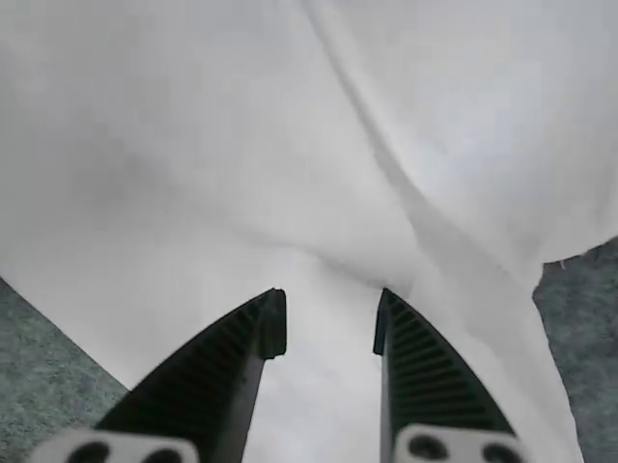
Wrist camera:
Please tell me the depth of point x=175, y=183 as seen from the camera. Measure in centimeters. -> Around 15.4cm
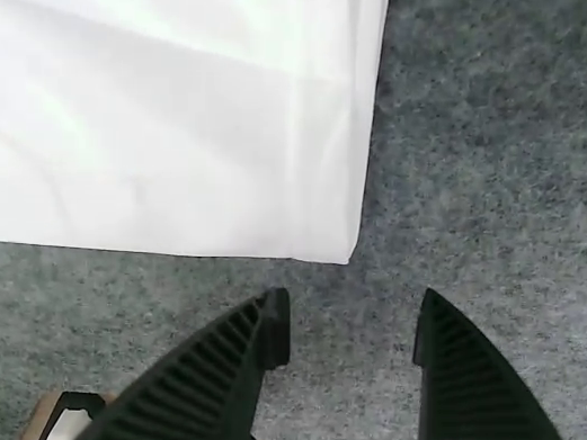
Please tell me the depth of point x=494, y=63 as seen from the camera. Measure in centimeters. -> Around 15.4cm
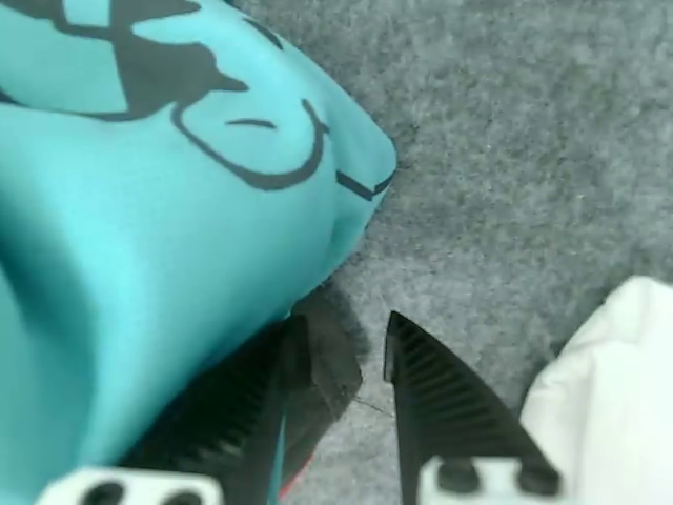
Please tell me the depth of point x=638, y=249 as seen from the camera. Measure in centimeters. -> Around 16.5cm
